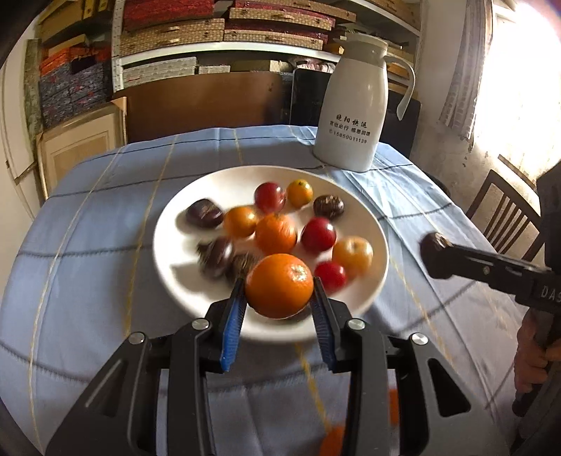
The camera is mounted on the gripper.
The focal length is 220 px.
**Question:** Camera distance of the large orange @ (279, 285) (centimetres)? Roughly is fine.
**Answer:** About 10 cm from the camera.

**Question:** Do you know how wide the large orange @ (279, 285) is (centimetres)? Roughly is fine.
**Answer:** Something like 3 cm.

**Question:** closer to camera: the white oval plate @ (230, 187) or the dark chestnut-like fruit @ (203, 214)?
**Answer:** The closer one is the dark chestnut-like fruit.

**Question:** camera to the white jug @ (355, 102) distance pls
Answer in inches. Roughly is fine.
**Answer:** It's roughly 13 in from the lens.

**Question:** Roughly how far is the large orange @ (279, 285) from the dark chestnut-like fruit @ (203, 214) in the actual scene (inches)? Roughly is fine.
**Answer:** Approximately 7 in.

